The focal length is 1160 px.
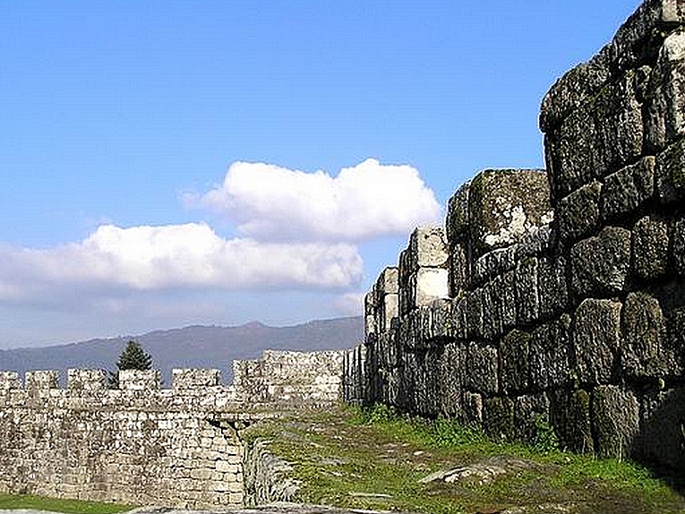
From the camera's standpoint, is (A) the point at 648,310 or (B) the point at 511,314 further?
(B) the point at 511,314

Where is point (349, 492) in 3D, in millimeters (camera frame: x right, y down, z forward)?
(36, 1172, 5751)

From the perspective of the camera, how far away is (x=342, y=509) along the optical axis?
466cm

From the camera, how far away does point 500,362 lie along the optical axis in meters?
8.52

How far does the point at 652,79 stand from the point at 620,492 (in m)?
2.18

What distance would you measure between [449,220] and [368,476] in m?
4.18

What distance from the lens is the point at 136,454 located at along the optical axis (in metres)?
20.6

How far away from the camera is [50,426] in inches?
866

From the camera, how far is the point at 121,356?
45.8m

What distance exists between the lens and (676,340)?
5.71 metres

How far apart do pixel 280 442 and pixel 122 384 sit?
12076 millimetres

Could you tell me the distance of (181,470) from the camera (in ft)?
64.3

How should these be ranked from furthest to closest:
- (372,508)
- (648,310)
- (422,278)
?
(422,278), (648,310), (372,508)

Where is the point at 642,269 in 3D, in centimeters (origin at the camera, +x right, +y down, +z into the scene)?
(157, 6, 607)

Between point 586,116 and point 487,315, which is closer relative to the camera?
point 586,116

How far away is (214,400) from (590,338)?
15085 millimetres

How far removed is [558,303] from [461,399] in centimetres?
244

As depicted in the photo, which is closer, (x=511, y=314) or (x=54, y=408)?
(x=511, y=314)

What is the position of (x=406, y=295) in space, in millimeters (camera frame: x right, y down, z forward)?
(694, 425, 12638)

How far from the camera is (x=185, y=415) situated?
20.0 metres

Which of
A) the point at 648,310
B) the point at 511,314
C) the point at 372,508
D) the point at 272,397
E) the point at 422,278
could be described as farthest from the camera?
the point at 272,397

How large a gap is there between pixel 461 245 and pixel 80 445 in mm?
13268

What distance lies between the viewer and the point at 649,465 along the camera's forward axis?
589 centimetres
